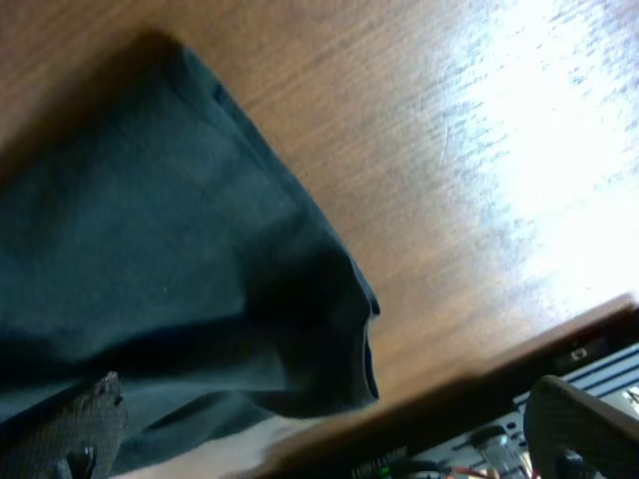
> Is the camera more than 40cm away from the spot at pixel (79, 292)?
No
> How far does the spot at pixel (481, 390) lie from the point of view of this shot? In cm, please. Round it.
30cm
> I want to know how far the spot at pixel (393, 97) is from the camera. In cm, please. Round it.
16cm
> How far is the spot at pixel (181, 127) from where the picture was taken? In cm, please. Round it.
15cm
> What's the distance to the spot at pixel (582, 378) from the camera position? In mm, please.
279mm
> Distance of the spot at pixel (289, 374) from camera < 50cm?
Yes
